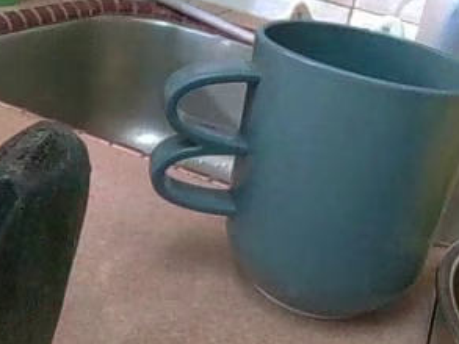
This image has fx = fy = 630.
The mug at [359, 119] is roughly 3.9in across.
